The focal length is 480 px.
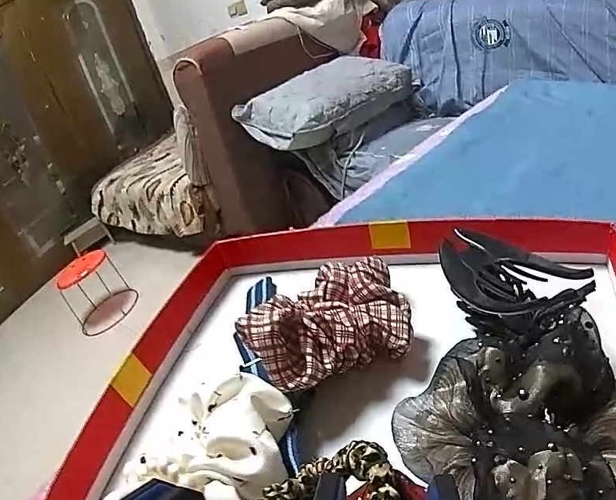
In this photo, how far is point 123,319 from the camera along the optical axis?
2269 mm

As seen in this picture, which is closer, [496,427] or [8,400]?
[496,427]

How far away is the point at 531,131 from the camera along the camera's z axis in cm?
43.9

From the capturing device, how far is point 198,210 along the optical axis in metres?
2.099

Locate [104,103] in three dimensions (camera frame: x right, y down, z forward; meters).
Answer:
(-1.660, -1.259, 3.556)

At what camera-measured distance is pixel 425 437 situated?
146 millimetres

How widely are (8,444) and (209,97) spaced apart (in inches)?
67.99

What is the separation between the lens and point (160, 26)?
3.535 metres

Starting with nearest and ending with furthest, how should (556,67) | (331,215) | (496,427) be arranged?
(496,427) → (331,215) → (556,67)

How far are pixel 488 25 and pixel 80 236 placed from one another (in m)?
2.903

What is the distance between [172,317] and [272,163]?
166.3cm

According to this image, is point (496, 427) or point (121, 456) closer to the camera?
point (496, 427)

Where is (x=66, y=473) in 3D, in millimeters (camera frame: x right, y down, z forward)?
(-129, 104, 205)

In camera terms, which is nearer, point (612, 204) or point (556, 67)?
point (612, 204)

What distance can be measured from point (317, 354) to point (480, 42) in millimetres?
1767

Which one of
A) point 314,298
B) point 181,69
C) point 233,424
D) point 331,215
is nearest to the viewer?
point 233,424

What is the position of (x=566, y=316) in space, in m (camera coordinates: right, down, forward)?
(0.090, 0.020, 0.149)

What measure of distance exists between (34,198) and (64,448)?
230.0 cm

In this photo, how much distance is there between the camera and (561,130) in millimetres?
429

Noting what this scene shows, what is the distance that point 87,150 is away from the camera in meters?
3.523

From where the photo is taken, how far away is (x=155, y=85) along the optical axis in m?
3.827

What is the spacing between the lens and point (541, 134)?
1.406 ft

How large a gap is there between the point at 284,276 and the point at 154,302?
6.938 feet
